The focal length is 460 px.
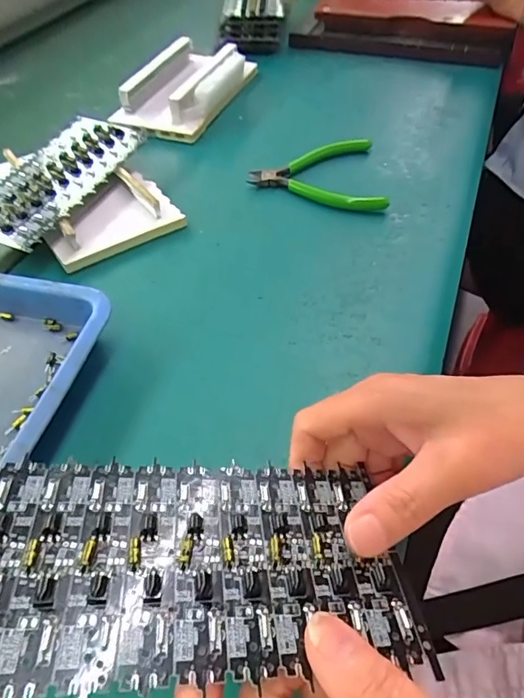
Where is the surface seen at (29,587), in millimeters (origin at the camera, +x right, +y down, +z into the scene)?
(-70, 72, 139)

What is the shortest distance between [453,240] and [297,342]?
0.503 ft

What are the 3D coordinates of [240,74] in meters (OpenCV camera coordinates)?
(-0.024, -0.304, 0.515)

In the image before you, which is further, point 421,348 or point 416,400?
point 421,348

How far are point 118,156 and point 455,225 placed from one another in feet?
0.918

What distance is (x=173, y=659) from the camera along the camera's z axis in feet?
0.436

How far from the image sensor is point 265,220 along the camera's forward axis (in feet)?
1.230

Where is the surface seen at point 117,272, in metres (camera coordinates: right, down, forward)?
(-0.105, -0.056, 0.337)

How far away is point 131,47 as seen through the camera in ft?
2.355

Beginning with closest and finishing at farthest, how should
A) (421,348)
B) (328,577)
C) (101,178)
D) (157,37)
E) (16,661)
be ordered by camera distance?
1. (16,661)
2. (328,577)
3. (421,348)
4. (101,178)
5. (157,37)

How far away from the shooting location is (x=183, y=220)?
367mm

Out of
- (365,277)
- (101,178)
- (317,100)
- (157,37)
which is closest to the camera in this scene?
(365,277)

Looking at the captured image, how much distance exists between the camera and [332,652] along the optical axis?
134 millimetres

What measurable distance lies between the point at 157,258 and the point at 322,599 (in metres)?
0.263

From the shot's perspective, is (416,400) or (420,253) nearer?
(416,400)

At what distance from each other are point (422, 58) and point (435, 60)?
0.049ft

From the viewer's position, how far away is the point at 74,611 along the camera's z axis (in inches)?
5.39

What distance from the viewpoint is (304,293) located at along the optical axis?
318 millimetres

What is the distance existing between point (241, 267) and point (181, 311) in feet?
0.196

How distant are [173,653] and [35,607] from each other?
1.66 inches

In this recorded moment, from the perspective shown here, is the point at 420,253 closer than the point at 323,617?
No

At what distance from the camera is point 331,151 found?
0.413 meters

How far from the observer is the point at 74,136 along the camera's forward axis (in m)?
0.405
